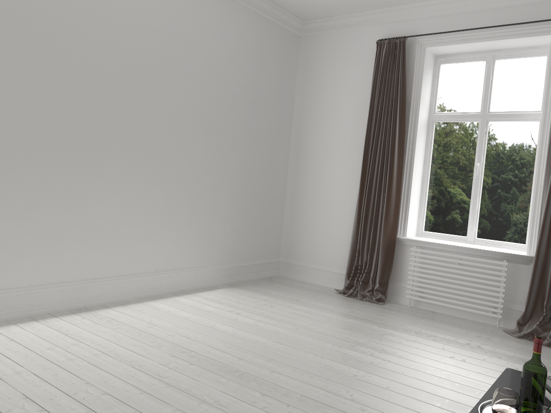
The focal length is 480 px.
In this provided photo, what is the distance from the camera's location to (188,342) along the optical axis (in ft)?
10.4

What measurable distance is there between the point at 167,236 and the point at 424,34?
3168 millimetres

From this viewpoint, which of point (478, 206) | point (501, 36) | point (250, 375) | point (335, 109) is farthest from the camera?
point (335, 109)

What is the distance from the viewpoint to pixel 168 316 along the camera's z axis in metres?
3.70

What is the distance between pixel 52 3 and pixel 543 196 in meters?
4.14

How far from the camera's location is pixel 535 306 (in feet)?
13.3

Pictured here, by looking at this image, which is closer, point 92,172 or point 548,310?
point 92,172

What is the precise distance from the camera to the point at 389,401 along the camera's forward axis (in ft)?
8.28

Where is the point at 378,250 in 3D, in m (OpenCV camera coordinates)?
(1.05, 0.45, 4.88)

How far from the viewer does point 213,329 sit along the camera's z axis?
11.4ft

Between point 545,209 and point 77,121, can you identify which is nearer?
point 77,121

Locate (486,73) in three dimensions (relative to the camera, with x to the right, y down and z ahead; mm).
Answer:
(2095, -1319, 4745)

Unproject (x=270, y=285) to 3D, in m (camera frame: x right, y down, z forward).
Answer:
(-0.05, 0.86, 5.20)

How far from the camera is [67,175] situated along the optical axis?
3535mm

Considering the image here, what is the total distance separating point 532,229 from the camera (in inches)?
166

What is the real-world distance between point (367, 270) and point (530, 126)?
2.08 m

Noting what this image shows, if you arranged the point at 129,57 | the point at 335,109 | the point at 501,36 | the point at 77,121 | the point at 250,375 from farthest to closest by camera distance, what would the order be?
the point at 335,109
the point at 501,36
the point at 129,57
the point at 77,121
the point at 250,375

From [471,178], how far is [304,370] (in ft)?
9.76

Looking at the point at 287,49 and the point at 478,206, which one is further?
the point at 287,49

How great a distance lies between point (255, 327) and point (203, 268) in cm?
132

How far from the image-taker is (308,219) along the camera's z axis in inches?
220

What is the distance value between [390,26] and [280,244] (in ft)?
8.99

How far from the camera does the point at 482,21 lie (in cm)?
447
